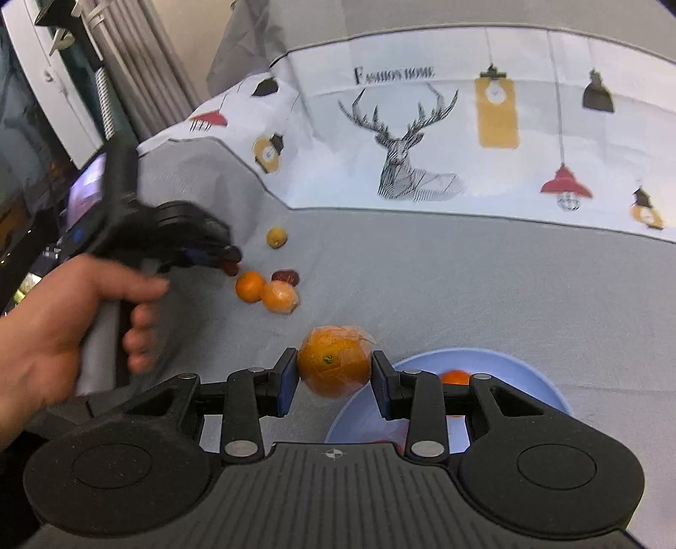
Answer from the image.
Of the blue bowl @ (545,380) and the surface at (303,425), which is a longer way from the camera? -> The surface at (303,425)
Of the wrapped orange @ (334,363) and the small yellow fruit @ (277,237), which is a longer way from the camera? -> The small yellow fruit
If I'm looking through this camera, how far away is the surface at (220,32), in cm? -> 64.8 centimetres
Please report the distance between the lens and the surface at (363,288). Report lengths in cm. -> 34.6 centimetres
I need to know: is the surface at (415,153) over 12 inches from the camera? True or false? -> True
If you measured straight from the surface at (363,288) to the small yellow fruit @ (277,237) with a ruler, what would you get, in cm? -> 14.9 centimetres
